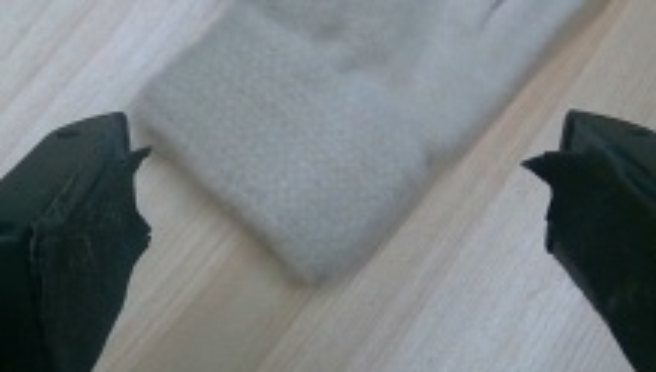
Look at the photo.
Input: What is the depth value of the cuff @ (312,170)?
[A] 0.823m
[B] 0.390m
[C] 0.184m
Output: C
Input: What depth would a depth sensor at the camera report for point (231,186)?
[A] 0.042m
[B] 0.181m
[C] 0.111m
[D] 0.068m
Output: B
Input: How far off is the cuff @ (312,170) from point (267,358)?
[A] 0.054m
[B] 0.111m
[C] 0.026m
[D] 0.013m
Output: A
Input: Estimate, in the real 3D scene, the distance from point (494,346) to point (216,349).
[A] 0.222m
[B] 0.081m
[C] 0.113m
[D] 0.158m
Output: B
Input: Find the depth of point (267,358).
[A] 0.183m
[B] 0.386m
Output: A
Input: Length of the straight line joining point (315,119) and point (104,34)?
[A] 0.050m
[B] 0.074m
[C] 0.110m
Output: B
